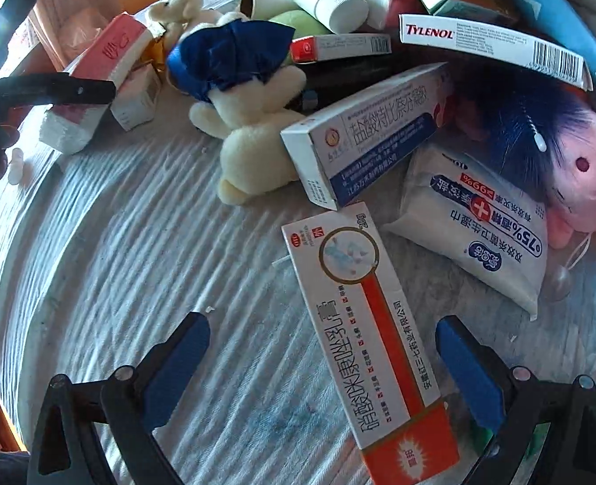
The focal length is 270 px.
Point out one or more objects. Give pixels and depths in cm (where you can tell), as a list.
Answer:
- wipes pack [475,226]: 11.7 cm
- pink plush [586,176]

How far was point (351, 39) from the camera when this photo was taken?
13.9 cm

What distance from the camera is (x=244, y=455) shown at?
0.106 meters

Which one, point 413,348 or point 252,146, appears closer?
point 413,348

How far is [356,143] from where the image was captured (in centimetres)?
11.6

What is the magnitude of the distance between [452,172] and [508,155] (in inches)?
1.38

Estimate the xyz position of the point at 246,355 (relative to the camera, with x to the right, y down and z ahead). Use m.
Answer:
(-0.026, 0.055, 0.125)

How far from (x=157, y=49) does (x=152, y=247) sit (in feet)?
0.606

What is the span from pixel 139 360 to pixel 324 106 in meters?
0.192

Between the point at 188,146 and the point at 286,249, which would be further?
the point at 188,146

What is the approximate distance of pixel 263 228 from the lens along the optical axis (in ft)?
0.483

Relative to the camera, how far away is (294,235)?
12.0 cm

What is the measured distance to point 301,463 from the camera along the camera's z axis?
0.338ft

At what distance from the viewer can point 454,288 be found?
0.420ft

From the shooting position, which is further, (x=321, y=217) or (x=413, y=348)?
(x=321, y=217)

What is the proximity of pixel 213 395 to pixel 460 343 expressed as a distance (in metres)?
0.116

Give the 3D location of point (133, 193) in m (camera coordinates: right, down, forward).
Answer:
(-0.116, -0.033, 0.164)

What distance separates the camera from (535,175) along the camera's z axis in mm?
103
